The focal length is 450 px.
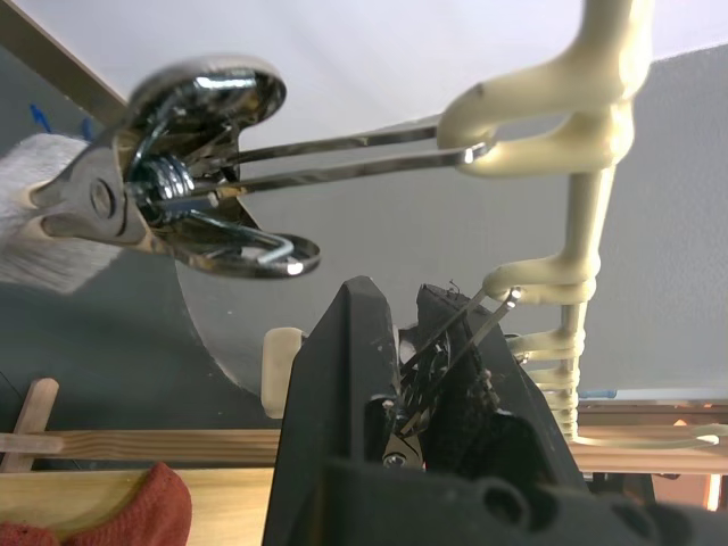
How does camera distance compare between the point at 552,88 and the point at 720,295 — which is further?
the point at 720,295

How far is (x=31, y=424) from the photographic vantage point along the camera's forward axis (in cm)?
74.4

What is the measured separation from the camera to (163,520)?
0.860ft

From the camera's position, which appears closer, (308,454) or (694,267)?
(308,454)

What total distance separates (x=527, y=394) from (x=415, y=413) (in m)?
0.020

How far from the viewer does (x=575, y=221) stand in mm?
91

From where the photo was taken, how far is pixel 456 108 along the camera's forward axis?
86 millimetres

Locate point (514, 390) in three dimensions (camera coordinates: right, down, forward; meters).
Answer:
(0.023, 0.018, 0.067)

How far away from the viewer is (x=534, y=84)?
7.6 centimetres

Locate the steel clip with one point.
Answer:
(187, 171)

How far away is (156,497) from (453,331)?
0.260 metres

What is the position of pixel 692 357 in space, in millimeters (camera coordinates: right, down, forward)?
(378, 95, 503)

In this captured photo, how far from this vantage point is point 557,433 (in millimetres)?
63

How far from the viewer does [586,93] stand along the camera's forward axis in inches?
2.95

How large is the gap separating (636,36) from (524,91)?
1.8 centimetres

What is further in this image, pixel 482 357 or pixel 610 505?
pixel 482 357

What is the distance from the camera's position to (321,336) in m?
0.076
